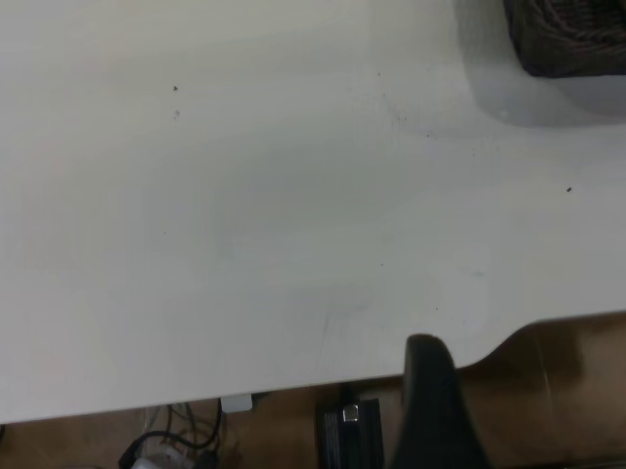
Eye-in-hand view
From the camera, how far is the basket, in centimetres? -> 34.7
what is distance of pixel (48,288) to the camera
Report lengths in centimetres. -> 41.5
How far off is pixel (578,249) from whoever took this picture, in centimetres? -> 41.3
